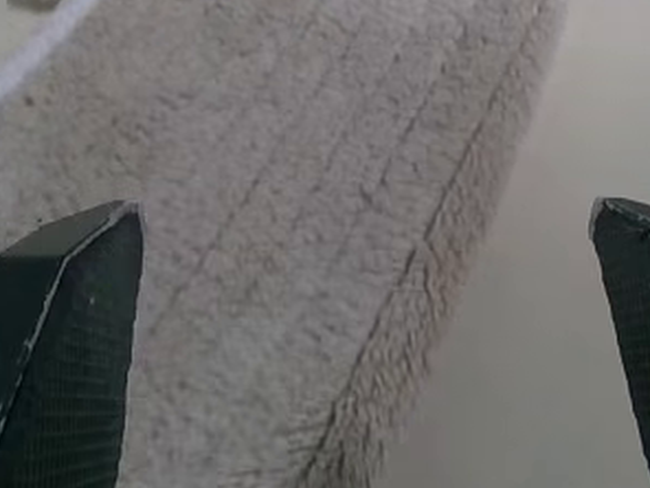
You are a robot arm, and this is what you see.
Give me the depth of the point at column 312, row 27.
0.185 metres

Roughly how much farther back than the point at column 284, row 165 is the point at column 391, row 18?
0.028 metres

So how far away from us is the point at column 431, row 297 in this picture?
0.144 metres

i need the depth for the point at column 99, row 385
0.083 metres

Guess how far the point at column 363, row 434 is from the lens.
0.131 metres

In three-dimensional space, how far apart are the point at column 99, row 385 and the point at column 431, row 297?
0.072 metres

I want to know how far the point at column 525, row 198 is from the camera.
0.162 metres

